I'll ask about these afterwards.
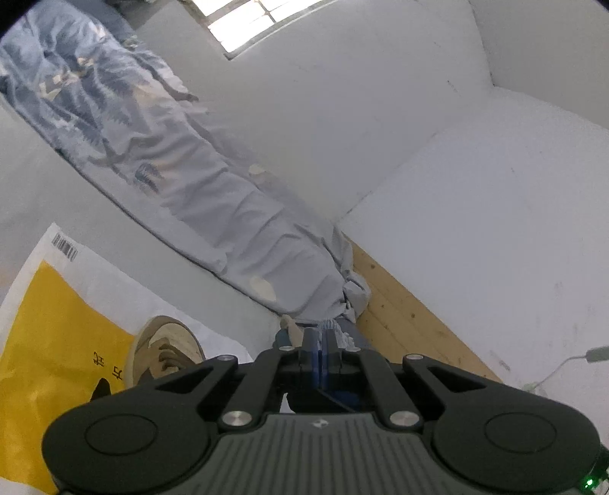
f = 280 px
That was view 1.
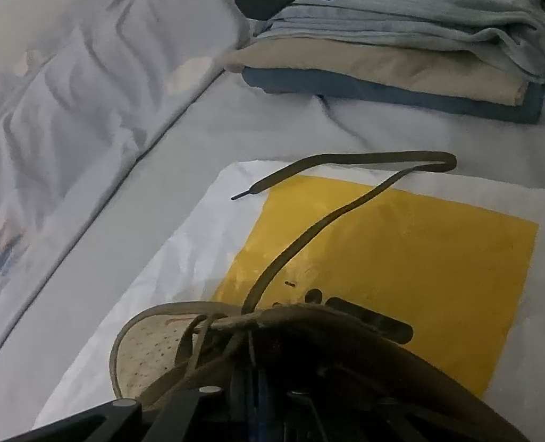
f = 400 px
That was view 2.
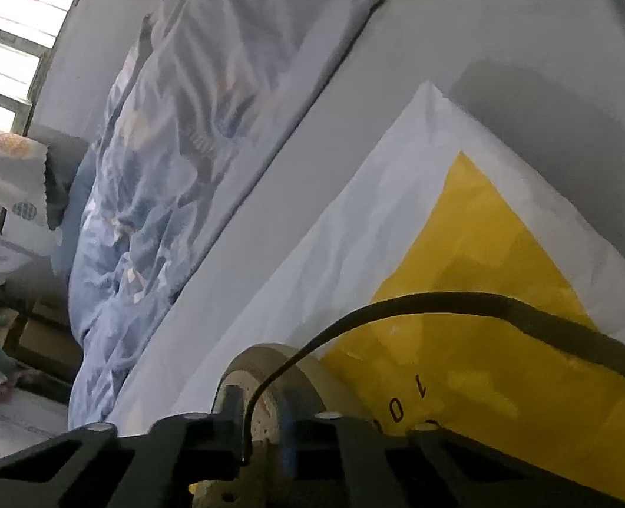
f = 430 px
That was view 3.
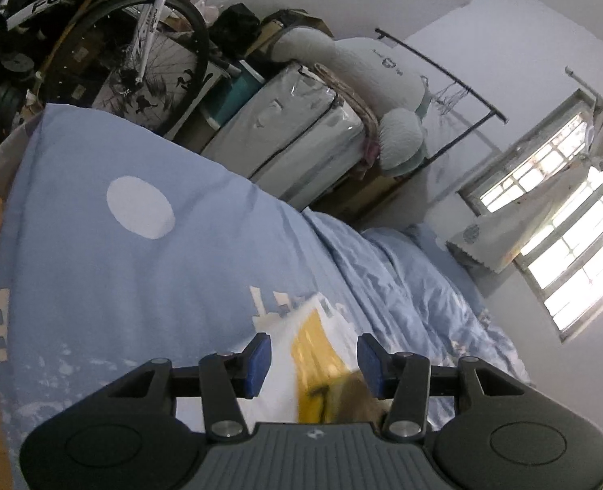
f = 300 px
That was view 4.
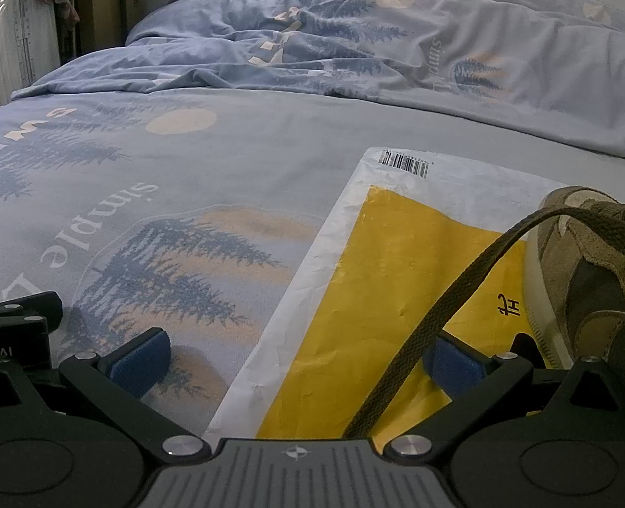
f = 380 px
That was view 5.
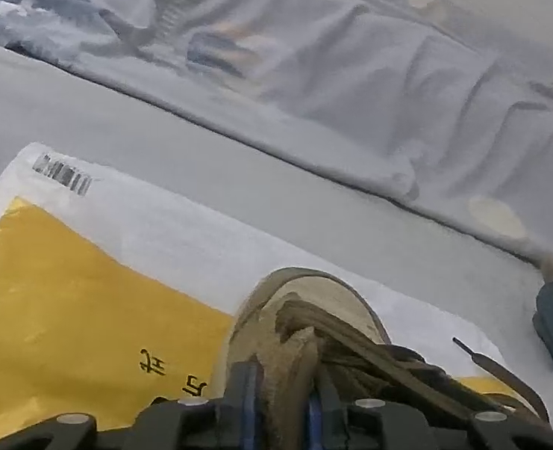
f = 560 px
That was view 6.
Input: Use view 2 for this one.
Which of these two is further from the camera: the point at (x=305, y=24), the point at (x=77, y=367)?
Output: the point at (x=305, y=24)
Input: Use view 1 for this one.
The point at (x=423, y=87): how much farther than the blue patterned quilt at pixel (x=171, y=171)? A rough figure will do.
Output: ~881 mm
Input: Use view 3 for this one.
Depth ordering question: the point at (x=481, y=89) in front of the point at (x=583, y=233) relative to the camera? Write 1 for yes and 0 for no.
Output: 0
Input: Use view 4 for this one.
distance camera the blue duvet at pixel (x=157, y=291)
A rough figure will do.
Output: ~257 mm
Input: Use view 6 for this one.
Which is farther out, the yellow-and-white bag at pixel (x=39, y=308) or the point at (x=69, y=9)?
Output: the point at (x=69, y=9)
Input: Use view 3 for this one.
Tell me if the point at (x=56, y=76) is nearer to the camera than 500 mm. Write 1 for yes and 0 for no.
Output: 0
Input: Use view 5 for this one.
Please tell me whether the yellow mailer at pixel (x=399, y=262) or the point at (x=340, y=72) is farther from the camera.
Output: the point at (x=340, y=72)
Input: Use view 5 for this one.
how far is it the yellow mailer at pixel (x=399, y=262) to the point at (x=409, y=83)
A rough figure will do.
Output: ~475 mm
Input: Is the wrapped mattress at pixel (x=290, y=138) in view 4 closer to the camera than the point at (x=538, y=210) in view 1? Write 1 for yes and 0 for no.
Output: 1
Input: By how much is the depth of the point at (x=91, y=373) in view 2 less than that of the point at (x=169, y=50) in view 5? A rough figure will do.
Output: 436 mm
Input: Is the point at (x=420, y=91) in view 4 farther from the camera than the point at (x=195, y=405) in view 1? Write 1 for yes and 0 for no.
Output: 1
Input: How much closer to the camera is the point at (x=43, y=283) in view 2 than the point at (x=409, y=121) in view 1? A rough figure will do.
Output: 1189 mm
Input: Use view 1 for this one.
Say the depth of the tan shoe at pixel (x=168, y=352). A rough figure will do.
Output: ~206 mm
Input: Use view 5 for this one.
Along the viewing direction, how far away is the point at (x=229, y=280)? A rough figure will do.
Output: ~185 mm
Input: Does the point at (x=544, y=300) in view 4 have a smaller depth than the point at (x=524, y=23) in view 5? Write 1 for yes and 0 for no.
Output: 0
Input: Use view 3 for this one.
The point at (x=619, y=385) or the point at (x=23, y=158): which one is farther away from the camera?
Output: the point at (x=23, y=158)
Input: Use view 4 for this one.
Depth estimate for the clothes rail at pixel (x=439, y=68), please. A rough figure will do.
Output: ~1340 mm
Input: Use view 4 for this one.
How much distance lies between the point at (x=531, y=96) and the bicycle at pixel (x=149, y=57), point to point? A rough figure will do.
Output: ~1947 mm
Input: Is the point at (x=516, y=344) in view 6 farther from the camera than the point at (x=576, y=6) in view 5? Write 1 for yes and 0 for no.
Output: 0
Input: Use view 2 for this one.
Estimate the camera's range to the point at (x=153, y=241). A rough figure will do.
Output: ~402 mm
